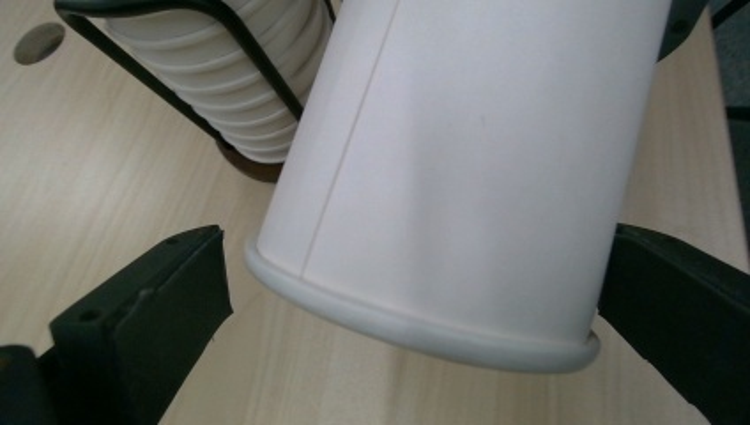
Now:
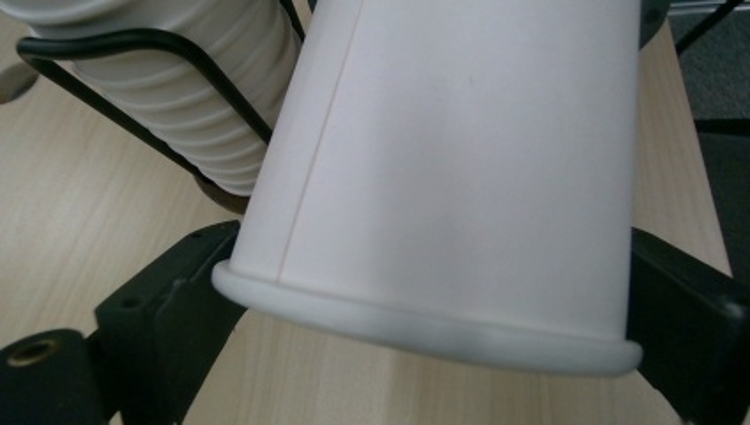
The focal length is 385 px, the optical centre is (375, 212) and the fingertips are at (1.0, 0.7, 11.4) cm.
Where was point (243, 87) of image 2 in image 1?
[271, 52]
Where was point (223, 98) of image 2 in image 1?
[252, 62]
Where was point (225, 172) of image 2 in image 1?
[248, 138]
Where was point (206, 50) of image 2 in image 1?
[237, 12]
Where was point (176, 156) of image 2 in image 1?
[199, 120]
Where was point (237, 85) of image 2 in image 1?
[266, 50]
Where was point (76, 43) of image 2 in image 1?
[112, 1]
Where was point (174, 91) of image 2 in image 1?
[203, 53]
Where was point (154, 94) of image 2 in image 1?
[183, 56]
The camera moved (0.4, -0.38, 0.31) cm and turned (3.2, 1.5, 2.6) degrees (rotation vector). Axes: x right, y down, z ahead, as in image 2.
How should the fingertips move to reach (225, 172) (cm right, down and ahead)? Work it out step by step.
Match in image 1: (248, 138)
Lens distortion: small
Corrected for the turn = (248, 138) rotated by (-3.2, -1.5, -2.6) degrees = (235, 166)
Shift in x = 235 - 225 = 10 px
Pixels from centre = 235 - 375 = -140 px
Depth = (focal length * move right - pixels from centre * move ahead) / shift = (385 * 0.4 - (-140) * 0.31) / 10 = (154 - (-43.4)) / 10 = 197.4 / 10 = 19.7 cm
Right of the camera = (x - centre x) * depth / focal length = (225 - 375) * 19.7 / 385 = -7.7 cm
Down from the camera = (y - centre y) * depth / focal length = (172 - 212) * 19.7 / 385 = -2.0 cm
Offset = (right, down, depth) - fingertips = (-7.7, -2.0, 19.7) - (1.0, 0.7, 11.4) = (-8.7, -2.7, 8.3) cm
Between the fingers? no
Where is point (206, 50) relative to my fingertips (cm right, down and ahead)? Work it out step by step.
Match in image 1: (237, 12)
Lens distortion: small
Corrected for the turn = (237, 12) rotated by (-3.2, -1.5, -2.6) degrees = (221, 43)
Shift in x = 221 - 206 = 15 px
Pixels from centre = 221 - 375 = -154 px
Depth = (focal length * move right - pixels from centre * move ahead) / shift = (385 * 0.4 - (-154) * 0.31) / 15 = (154 - (-47.74)) / 15 = 201.74 / 15 = 13.4 cm
Right of the camera = (x - centre x) * depth / focal length = (206 - 375) * 13.4 / 385 = -5.9 cm
Down from the camera = (y - centre y) * depth / focal length = (50 - 212) * 13.4 / 385 = -5.6 cm
Offset = (right, down, depth) - fingertips = (-5.9, -5.6, 13.4) - (1.0, 0.7, 11.4) = (-6.9, -6.3, 2.0) cm
Between the fingers? no
